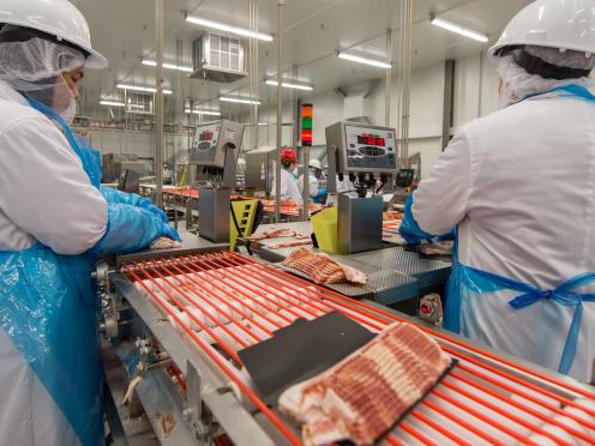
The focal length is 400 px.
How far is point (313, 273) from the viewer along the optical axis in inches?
51.7

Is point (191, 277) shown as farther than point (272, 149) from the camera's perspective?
No

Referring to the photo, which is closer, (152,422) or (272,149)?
(152,422)

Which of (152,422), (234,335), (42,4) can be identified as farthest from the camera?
(42,4)

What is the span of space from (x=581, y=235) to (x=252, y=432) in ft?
3.69

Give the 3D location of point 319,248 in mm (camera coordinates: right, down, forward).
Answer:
(108, 124, 1948)

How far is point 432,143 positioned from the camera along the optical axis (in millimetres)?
10675

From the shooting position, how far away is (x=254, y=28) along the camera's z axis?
12.6ft

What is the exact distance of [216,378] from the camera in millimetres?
753

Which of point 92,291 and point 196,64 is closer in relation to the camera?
point 92,291

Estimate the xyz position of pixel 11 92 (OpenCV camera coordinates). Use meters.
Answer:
(-0.94, -0.43, 1.35)

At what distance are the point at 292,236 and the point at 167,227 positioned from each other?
68 cm

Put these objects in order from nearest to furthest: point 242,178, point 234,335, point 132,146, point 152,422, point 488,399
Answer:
1. point 488,399
2. point 234,335
3. point 152,422
4. point 242,178
5. point 132,146

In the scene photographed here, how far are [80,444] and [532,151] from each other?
5.66 feet

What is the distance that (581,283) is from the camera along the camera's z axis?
46.1 inches

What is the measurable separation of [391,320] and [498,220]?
0.54 metres

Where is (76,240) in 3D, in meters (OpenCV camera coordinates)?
(-0.67, 0.05, 1.24)

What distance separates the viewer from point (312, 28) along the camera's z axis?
25.7ft

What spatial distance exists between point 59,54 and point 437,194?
4.49 feet

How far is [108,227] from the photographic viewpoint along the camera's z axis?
4.48ft

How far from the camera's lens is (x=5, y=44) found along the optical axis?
4.37ft

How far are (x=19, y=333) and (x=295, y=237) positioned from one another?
4.18 ft

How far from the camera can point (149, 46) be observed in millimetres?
9033
